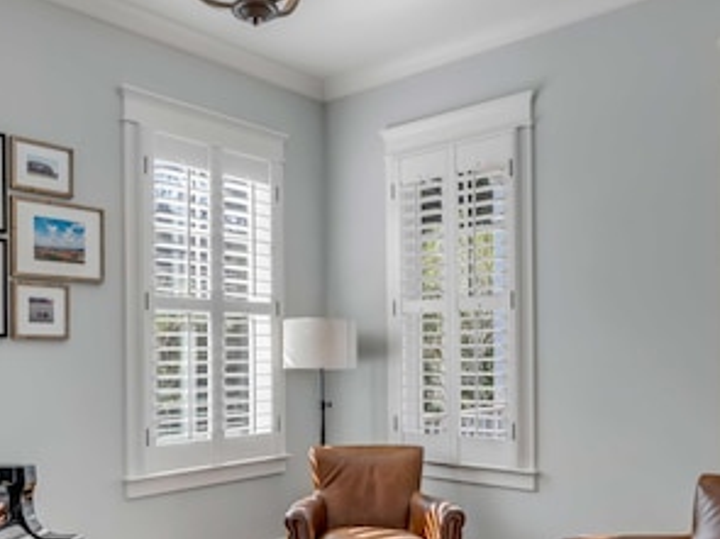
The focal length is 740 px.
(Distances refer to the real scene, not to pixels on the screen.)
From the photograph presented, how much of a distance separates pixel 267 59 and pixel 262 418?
217cm

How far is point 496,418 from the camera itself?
13.1 feet

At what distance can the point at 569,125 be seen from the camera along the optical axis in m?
3.92

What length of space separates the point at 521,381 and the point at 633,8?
192cm

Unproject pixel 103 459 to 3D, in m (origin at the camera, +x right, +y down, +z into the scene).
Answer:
(-1.28, 0.96, 3.61)

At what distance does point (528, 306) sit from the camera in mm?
3950

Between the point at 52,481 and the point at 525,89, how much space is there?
3.13m

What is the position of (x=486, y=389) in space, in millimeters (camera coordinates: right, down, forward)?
(705, 673, 4045)

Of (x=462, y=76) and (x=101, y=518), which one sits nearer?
(x=101, y=518)

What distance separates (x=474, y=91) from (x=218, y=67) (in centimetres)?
147

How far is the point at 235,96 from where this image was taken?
452 cm

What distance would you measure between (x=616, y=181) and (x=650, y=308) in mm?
656

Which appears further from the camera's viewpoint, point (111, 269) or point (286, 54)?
point (286, 54)

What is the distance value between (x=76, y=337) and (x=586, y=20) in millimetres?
3000

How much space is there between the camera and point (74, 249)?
3.61 metres

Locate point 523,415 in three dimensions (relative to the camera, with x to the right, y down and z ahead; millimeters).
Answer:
(879, 794, 3893)

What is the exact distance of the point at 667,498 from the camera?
3.38 meters

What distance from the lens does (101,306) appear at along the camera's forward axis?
372cm

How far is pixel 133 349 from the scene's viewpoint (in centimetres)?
379

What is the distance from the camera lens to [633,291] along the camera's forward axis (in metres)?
3.61
